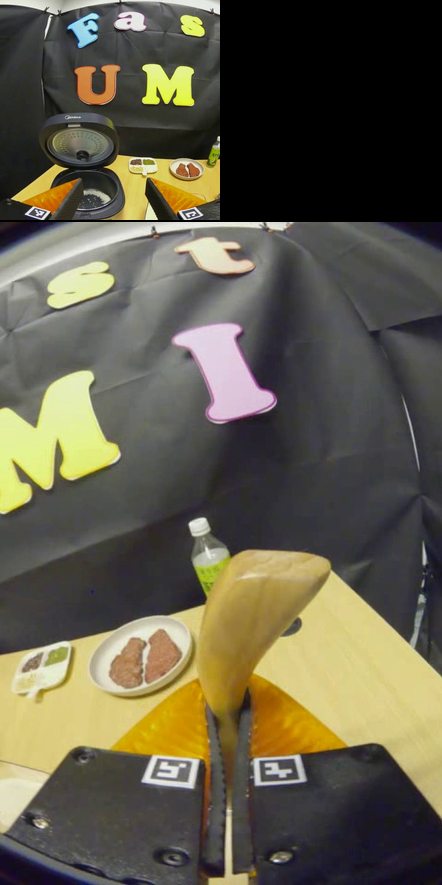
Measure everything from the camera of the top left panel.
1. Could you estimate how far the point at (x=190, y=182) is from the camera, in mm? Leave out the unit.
451
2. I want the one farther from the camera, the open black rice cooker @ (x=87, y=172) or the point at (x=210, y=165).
point at (x=210, y=165)
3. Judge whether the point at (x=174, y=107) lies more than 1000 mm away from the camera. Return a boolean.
false
